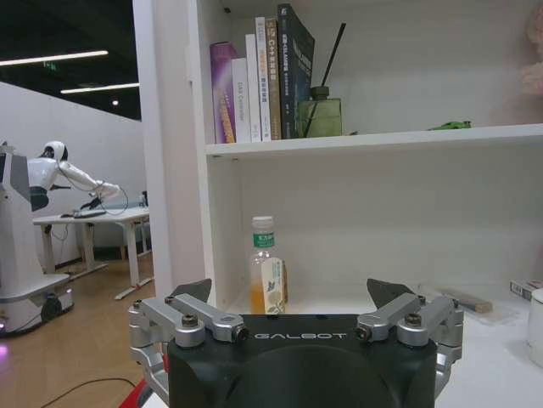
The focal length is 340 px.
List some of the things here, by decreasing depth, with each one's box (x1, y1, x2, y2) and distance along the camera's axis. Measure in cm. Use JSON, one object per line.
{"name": "white humanoid robot", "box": [0, 141, 120, 336], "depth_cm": 237.8}
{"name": "green glass bottle", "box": [298, 87, 343, 138], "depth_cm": 69.5}
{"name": "black book", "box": [277, 4, 315, 139], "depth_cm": 67.7}
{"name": "purple book", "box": [210, 42, 237, 144], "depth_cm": 65.7}
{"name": "white book", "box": [232, 58, 251, 143], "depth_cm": 65.3}
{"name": "white book", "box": [246, 34, 261, 142], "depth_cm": 64.5}
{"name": "white book", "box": [255, 17, 272, 141], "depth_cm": 63.4}
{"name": "orange juice bottle", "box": [249, 216, 284, 314], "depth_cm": 63.4}
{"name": "brown book", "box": [266, 18, 282, 140], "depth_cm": 62.9}
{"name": "green toy", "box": [428, 121, 472, 130], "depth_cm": 62.5}

